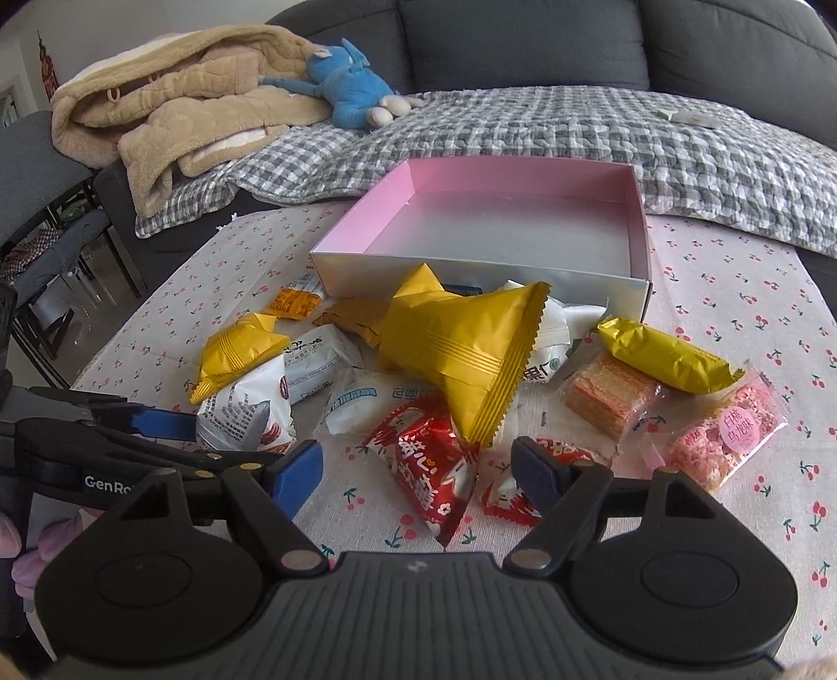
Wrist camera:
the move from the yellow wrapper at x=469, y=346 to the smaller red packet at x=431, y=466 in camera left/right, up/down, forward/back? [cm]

left 1.5, then down 5.3, then forward 0.9

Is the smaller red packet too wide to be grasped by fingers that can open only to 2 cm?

yep

